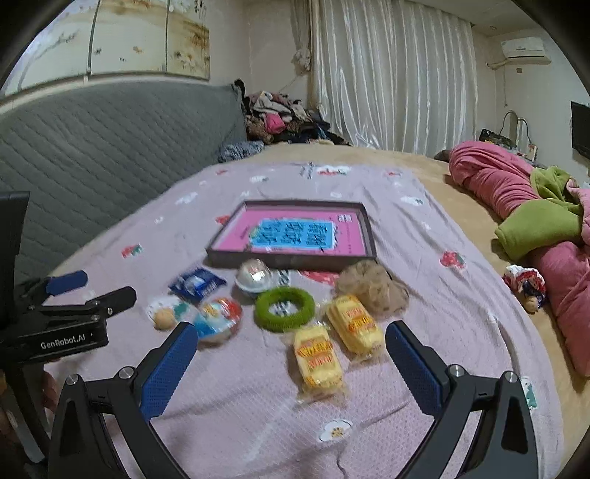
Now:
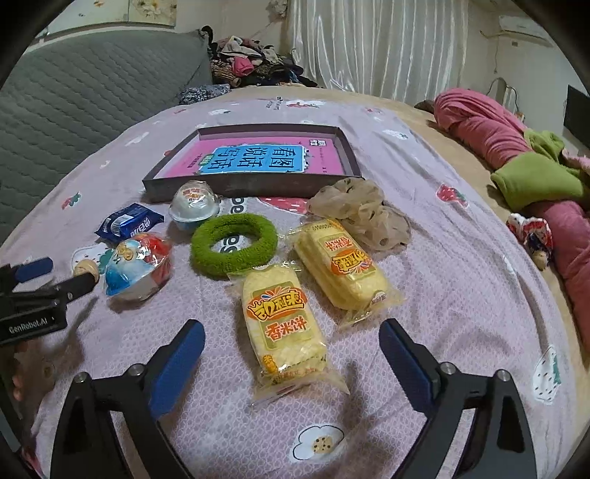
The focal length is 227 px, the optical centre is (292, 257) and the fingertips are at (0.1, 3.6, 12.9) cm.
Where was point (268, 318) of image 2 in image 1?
[310, 356]
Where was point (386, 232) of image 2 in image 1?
[387, 303]
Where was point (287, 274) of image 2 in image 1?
[321, 331]
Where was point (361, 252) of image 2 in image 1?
[368, 317]
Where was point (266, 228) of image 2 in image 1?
[307, 300]
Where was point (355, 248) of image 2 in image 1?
[364, 314]
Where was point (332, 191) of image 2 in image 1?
[353, 272]
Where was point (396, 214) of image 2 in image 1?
[397, 287]
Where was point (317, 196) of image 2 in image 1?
[342, 275]
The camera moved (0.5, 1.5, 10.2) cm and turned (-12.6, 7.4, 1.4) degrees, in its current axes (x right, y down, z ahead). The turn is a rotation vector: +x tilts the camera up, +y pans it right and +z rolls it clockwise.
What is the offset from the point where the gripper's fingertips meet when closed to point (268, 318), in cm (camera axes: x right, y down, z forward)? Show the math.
Same point in image 1: (310, 356)
Lens distortion: too large to triangulate
Estimated depth ≈ 12.6 cm
Right of the camera = (x - centre x) * depth / focal length = (268 - 292) * 12.6 / 227 = -1.3 cm
Down from the camera = (y - centre y) * depth / focal length = (318 - 257) * 12.6 / 227 = 3.4 cm
Offset = (right, down, depth) - fingertips = (-1.3, 3.4, 12.6) - (0.1, 3.6, 12.9) = (-1.4, -0.2, -0.3) cm
Is that point where the fingertips would close? yes
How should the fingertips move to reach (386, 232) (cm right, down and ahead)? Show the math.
Same point in image 1: (387, 303)
Lens distortion: too large to triangulate
Estimated depth ≈ 19.1 cm
Right of the camera ≈ 8.4 cm
Down from the camera ≈ -2.2 cm
Offset = (right, down, depth) - fingertips = (8.4, -2.2, 19.1) - (0.1, 3.6, 12.9) = (8.3, -5.8, 6.2) cm
Is that point where the fingertips would close? no
